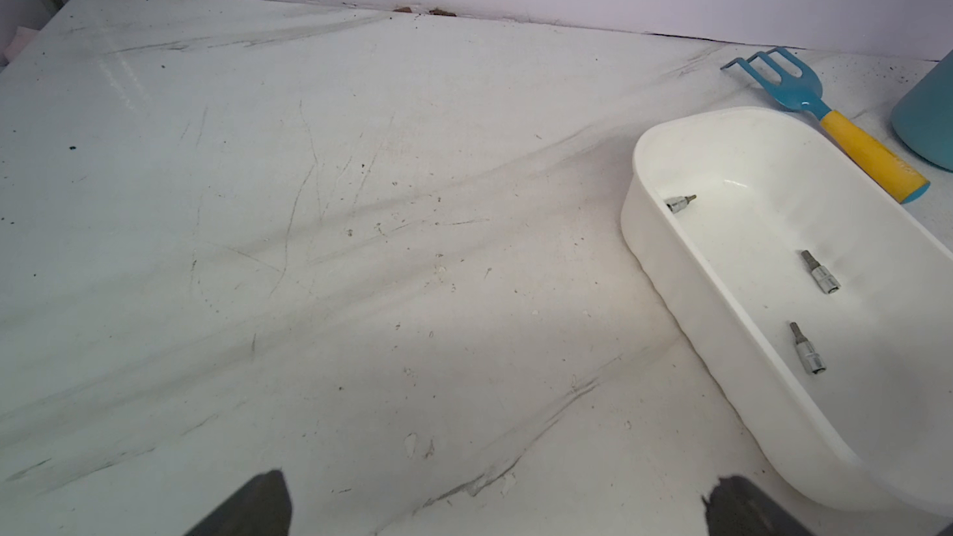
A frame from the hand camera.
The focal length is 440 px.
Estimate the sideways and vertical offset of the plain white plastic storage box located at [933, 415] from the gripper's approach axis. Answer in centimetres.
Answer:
right 27.0 cm, down 12.2 cm
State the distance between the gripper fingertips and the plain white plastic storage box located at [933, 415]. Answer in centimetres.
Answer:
about 32.7 cm
